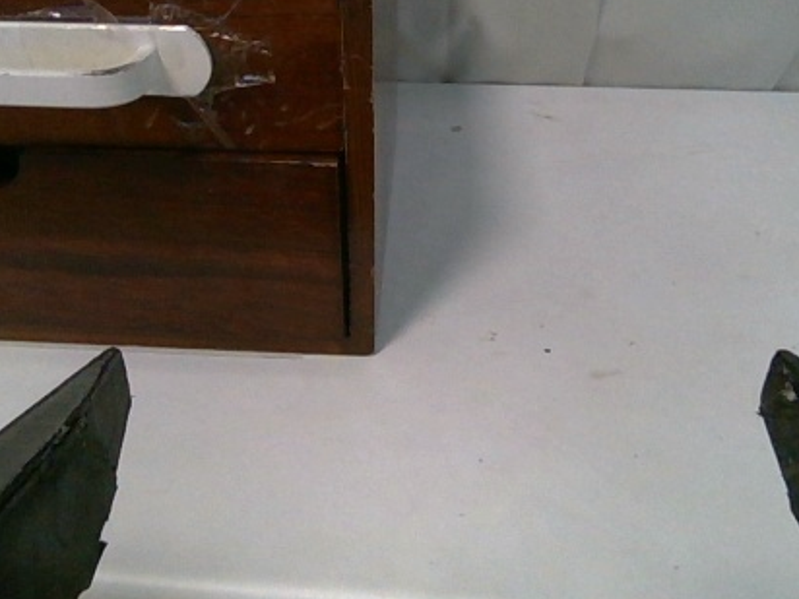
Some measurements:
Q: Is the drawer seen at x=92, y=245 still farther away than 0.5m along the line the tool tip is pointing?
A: No
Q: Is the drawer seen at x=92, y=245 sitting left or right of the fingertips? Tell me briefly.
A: Left, no doubt.
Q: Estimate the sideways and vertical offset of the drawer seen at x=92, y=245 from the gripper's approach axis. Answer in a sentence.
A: It's 0.137m to the left and 0.130m down in the gripper's frame.
